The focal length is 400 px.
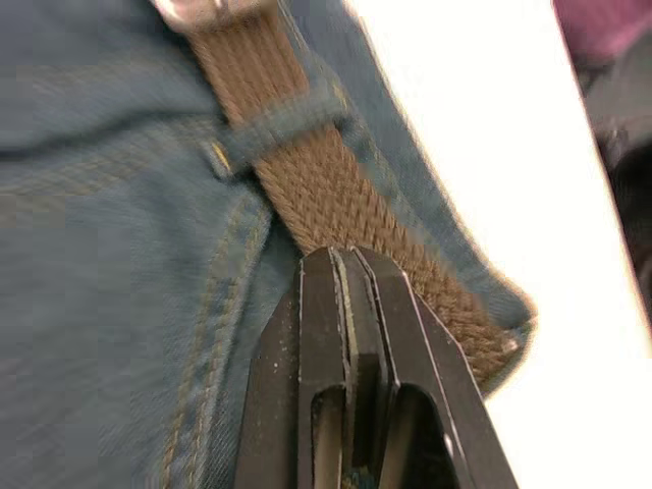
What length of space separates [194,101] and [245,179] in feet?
0.10

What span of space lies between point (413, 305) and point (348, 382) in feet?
0.06

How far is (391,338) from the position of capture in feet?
0.20

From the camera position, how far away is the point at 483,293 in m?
0.11

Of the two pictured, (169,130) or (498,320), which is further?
(169,130)

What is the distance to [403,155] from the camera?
13.7 centimetres

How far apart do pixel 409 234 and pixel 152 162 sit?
76 millimetres

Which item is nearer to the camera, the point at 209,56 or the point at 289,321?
the point at 289,321

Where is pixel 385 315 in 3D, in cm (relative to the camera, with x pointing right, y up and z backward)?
(0.9, -1.2, -6.4)

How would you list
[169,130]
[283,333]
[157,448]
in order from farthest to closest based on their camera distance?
[169,130]
[157,448]
[283,333]

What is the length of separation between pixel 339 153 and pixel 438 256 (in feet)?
0.14

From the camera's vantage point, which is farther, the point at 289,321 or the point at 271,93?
the point at 271,93

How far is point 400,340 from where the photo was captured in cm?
6.1

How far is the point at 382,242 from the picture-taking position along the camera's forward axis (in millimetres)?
106

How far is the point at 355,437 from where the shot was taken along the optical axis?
63 mm

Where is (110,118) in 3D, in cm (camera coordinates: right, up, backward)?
(-6.4, 3.7, -11.8)

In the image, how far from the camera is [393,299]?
0.222 feet

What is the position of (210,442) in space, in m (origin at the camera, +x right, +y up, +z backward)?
(-0.026, -0.045, -0.090)

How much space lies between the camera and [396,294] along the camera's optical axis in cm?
6.9

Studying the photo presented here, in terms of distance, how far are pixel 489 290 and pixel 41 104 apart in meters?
0.14

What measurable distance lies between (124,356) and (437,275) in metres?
0.08

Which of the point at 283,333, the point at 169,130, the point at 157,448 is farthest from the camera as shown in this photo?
the point at 169,130

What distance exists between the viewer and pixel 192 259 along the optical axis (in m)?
0.11
